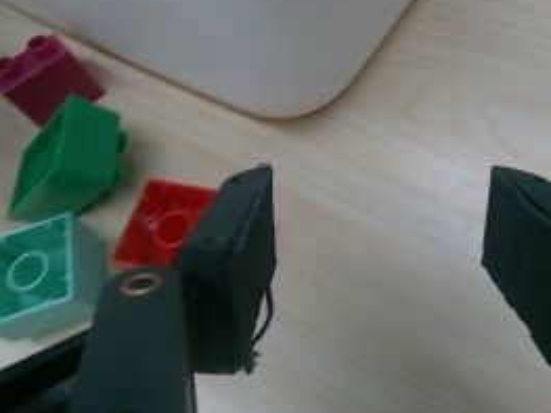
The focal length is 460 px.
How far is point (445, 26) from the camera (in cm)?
21.5
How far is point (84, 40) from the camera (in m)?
0.233
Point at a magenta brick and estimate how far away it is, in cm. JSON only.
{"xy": [36, 78], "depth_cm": 18.5}
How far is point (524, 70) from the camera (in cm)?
19.8
